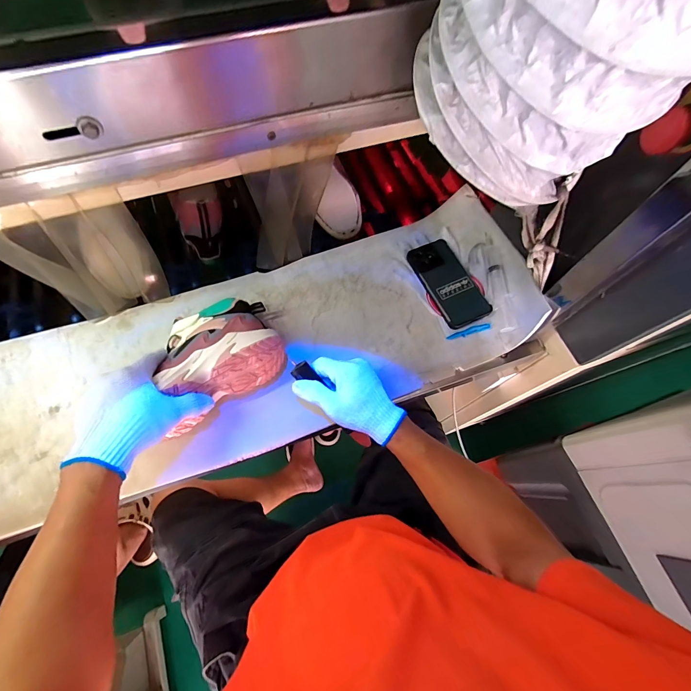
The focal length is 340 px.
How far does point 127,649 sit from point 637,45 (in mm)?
1385

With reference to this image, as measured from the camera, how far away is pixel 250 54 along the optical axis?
24.15 inches

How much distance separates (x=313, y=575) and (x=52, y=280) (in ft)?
1.731

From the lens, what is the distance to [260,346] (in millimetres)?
445

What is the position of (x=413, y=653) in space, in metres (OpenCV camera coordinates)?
(0.058, 0.264, 0.280)

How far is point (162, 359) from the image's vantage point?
0.446 meters

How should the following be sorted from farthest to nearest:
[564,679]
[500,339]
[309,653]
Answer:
[500,339] → [309,653] → [564,679]

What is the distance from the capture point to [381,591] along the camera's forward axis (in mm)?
359

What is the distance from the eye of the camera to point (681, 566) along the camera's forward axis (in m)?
0.566

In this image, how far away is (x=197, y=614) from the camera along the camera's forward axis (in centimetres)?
50.8

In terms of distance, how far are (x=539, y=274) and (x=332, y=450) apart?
0.805 m

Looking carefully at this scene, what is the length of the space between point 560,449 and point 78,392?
94.4cm

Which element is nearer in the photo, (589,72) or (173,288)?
(589,72)

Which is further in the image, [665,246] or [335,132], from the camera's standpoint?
[335,132]

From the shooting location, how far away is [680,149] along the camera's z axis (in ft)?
1.116

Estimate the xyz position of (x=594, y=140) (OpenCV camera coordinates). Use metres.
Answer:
(0.207, -0.170, 0.301)

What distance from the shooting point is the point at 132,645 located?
0.854 meters

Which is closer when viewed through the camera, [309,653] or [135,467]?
[309,653]

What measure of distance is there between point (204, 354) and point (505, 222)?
0.531m

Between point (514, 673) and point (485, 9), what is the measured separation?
1.595 ft

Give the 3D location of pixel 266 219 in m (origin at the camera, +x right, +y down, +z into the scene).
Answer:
(-0.122, -0.190, 0.523)

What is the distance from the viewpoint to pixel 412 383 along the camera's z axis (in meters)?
0.541

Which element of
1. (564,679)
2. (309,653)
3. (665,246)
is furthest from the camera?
(665,246)
